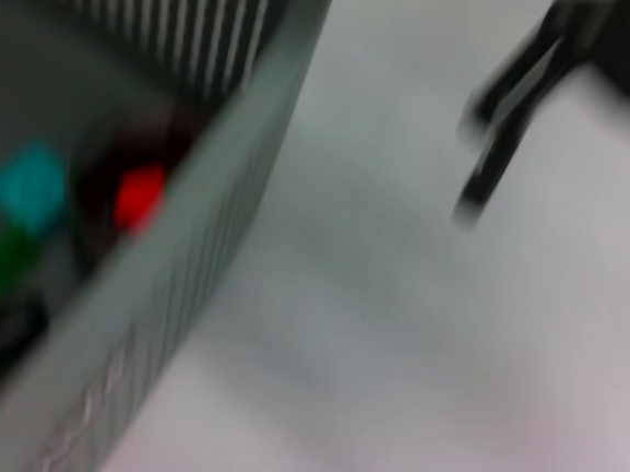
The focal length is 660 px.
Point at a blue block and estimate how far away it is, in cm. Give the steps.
Pixel: (26, 190)
Endpoints: (6, 218), (61, 163)
Span in pixels = √((61 − 6)² + (218 − 163)²) = 78 px
Physical span ≈ 3.9 cm
Depth = focal length × physical span ÷ span in pixels = 660 × 3.9 ÷ 78 = 33.0 cm
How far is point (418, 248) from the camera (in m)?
0.371
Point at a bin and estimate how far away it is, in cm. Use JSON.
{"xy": [54, 37], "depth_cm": 37.2}
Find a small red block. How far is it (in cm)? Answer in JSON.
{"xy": [141, 190], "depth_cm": 33.4}
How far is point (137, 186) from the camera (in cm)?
33.5
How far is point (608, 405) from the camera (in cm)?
34.7
